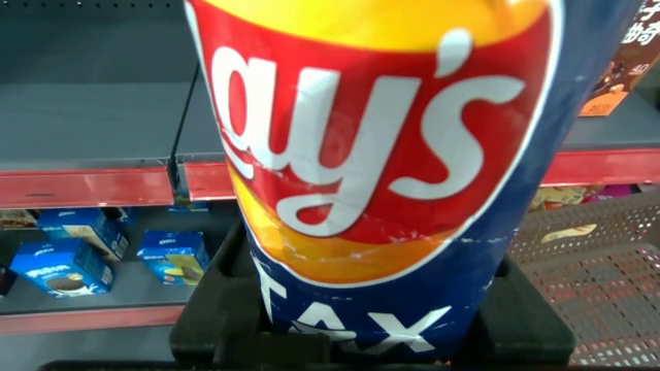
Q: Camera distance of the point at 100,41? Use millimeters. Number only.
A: 448
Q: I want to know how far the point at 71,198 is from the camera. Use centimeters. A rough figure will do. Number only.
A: 34
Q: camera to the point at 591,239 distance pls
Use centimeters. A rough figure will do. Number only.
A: 44
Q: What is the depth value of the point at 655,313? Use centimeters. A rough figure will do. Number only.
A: 40
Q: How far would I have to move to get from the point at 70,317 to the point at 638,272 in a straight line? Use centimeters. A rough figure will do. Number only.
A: 95
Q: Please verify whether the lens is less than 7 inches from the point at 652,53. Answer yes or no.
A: No.
